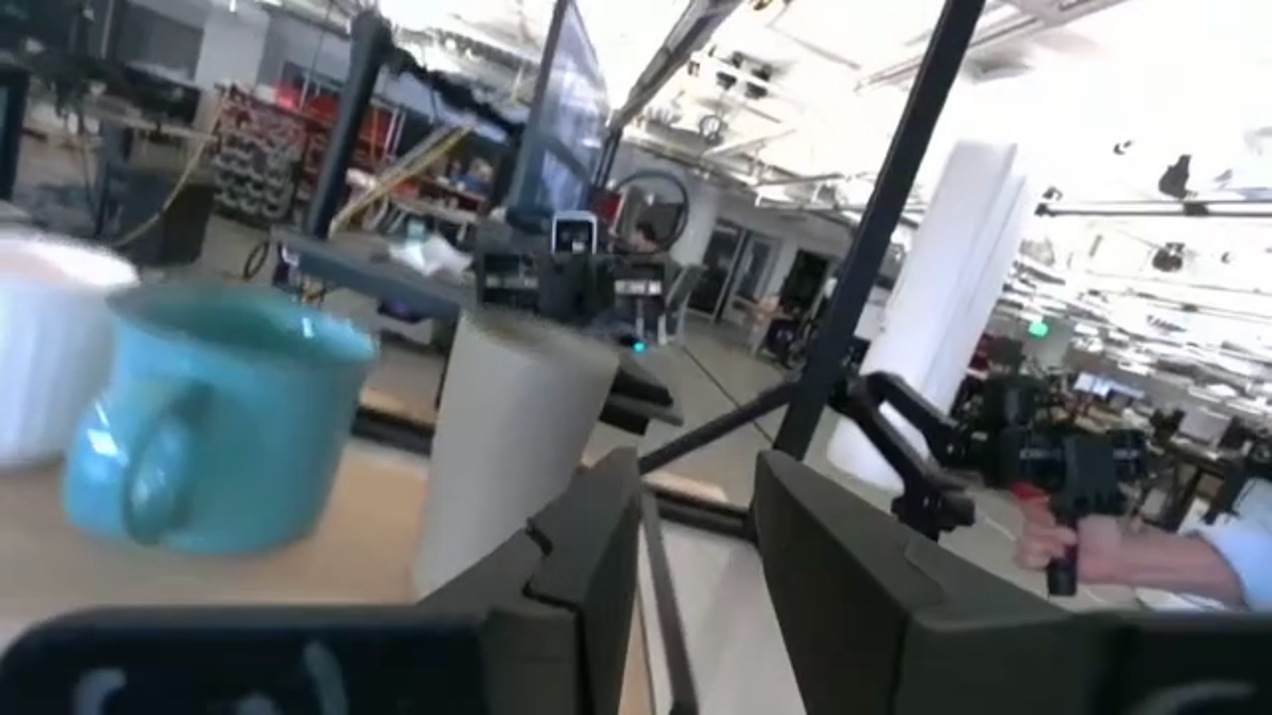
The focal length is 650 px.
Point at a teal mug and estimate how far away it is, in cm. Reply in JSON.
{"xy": [201, 426], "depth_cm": 26.0}
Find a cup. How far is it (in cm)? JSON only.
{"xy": [507, 467], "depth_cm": 29.7}
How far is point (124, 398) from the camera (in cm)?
25.8
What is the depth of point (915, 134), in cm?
80.9
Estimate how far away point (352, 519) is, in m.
0.363
